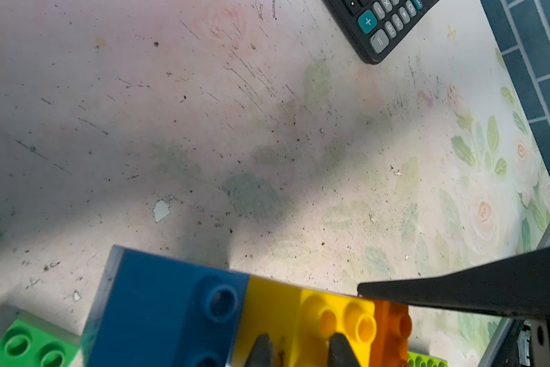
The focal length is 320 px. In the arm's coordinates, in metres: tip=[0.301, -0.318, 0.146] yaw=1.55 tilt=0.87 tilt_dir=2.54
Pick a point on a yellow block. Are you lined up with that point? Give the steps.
Yellow block: pixel (300, 315)
Where the gripper would land, going straight down: (300, 338)
Offset right in the image ≈ -0.005 m
Offset up in the image ≈ 0.008 m
Image right, in the arm's axes = (cos(yaw), sin(yaw)) = (cos(1.55), sin(1.55)) = (0.021, 1.000)
Image up, in the arm's axes = (-sin(yaw), cos(yaw)) = (-1.000, 0.021)
Move = offset right × image right + offset up × image up = -0.005 × (0.021, 1.000) + 0.008 × (-1.000, 0.021) = (-0.008, -0.005) m
New position = tip + move = (0.301, -0.318) + (-0.008, -0.005) = (0.293, -0.323) m
Length of the move = √((-0.008)² + (-0.005)²) = 0.009 m
Lined up (within 0.02 m)? 0.009 < 0.02, so yes
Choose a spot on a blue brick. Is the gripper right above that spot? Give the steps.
Blue brick: pixel (157, 339)
Where the gripper would land, going straight down: (300, 338)
Offset right in the image ≈ -0.038 m
Offset up in the image ≈ 0.002 m
Image right, in the arm's axes = (cos(yaw), sin(yaw)) = (cos(1.55), sin(1.55)) = (0.021, 1.000)
Image up, in the arm's axes = (-sin(yaw), cos(yaw)) = (-1.000, 0.021)
Move = offset right × image right + offset up × image up = -0.038 × (0.021, 1.000) + 0.002 × (-1.000, 0.021) = (-0.003, -0.038) m
New position = tip + move = (0.301, -0.318) + (-0.003, -0.038) = (0.298, -0.356) m
Length of the move = √((-0.003)² + (-0.038)²) = 0.038 m
Lined up (within 0.02 m)? 0.038 ≥ 0.02, so no
